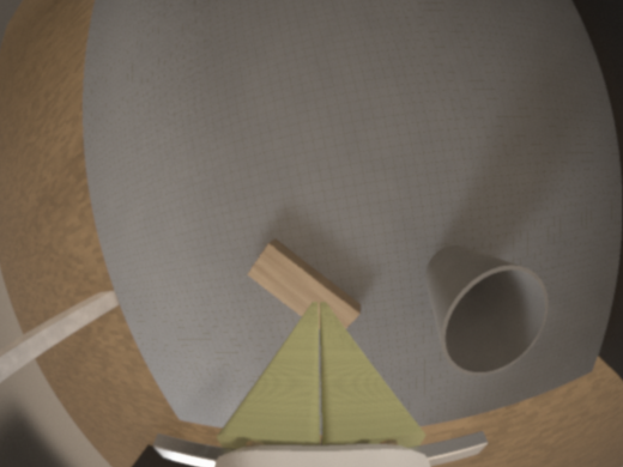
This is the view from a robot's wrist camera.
The block at 301,284 and the point at 207,285 differ in depth, and the closer of them is the block at 301,284.
From the lens, the point at 139,52 is about 26.9 cm away.
As the crow flies, the block at 301,284 to the point at 147,289 is 24.0 cm.
The segment joining the point at 139,52 and the point at 207,285 has a length of 35.2 cm.
The range from the camera to the point at 550,143 is 20.3 cm.
